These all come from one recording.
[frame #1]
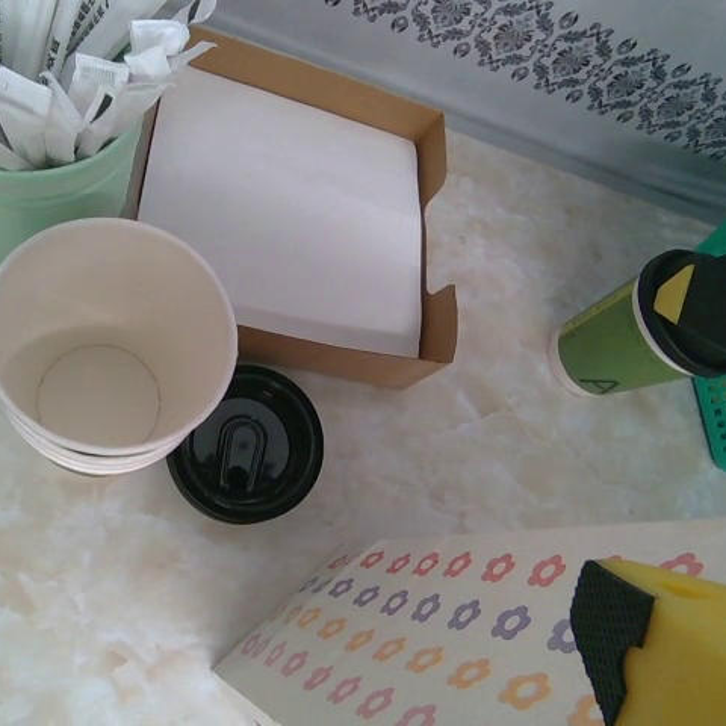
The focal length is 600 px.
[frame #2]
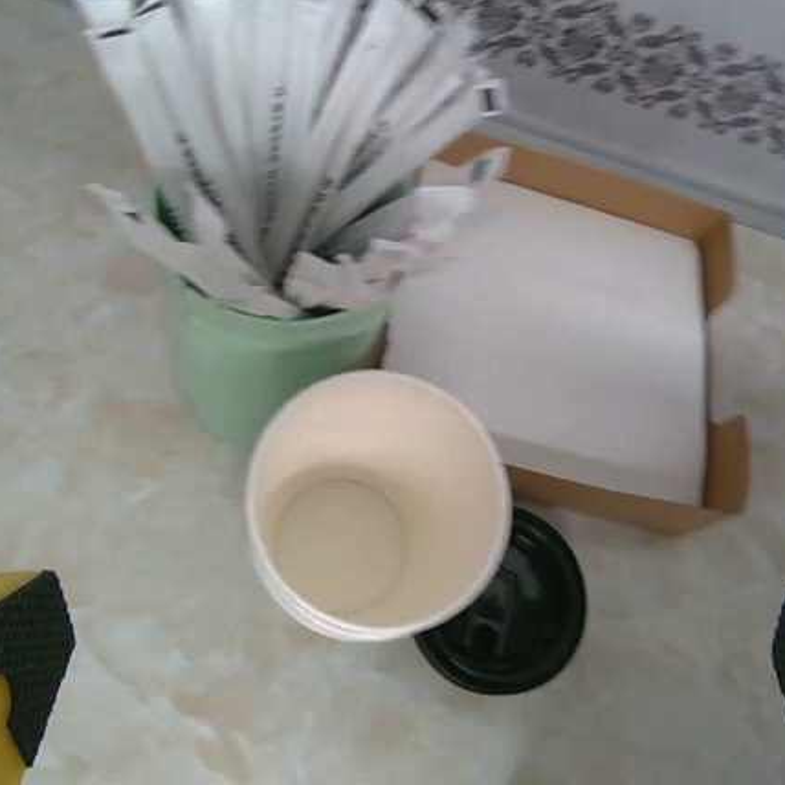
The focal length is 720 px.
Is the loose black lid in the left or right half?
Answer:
right
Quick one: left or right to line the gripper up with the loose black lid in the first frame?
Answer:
left
